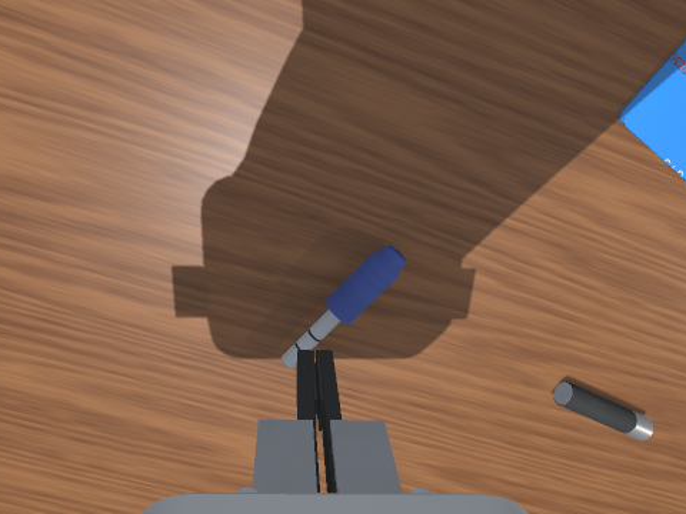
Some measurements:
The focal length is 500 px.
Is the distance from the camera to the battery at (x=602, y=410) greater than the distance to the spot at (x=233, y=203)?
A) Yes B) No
A) Yes
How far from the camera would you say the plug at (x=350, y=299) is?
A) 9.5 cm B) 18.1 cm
B) 18.1 cm
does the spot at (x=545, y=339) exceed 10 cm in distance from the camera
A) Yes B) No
A) Yes
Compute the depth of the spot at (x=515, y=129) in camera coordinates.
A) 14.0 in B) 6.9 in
B) 6.9 in
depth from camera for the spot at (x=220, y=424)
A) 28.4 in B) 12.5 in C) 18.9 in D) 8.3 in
D) 8.3 in
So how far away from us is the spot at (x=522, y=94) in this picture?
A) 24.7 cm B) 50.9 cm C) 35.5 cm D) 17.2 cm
D) 17.2 cm
